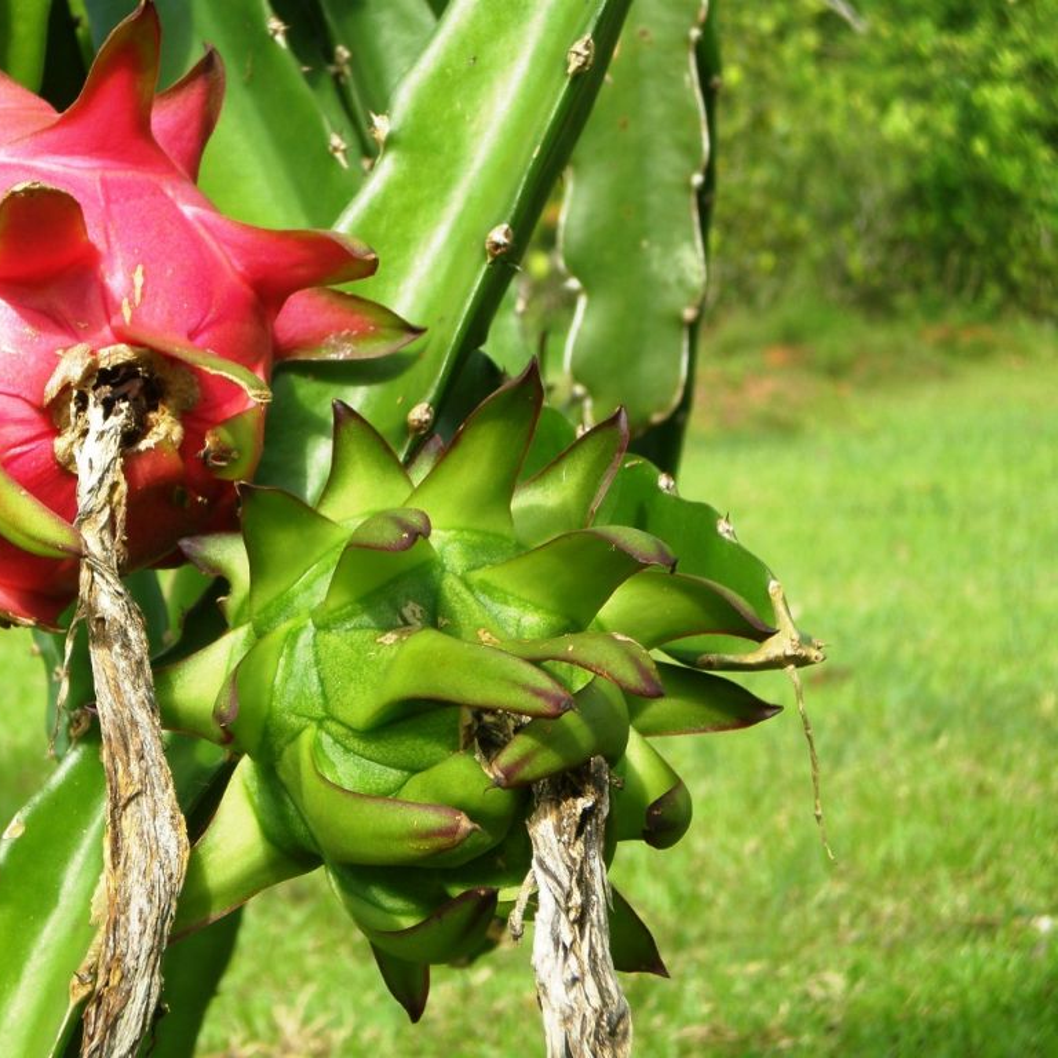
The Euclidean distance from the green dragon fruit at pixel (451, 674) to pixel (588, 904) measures 48 mm.
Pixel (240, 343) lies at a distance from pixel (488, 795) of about 104 mm.
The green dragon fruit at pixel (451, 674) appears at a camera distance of 449 mm.
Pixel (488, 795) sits 454 mm from the camera.
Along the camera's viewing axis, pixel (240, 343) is 496 mm out.
